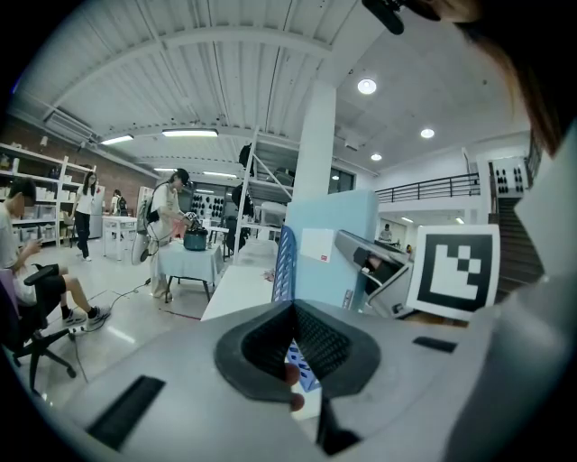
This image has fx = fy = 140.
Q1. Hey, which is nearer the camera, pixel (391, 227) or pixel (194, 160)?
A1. Pixel (194, 160)

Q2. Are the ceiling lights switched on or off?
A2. The ceiling lights are switched on.

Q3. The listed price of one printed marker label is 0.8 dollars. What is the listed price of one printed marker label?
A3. 0.8 dollars

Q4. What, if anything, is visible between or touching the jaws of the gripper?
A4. A person's fingertips appear by the jaws.

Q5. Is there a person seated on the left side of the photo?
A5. Yes, a person is seated there.

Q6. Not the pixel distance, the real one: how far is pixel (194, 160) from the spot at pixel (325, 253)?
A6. Approx. 5.70 meters

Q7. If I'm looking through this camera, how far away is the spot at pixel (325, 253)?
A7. Approx. 0.23 meters

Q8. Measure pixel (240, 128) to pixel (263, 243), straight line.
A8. Approx. 2.44 meters

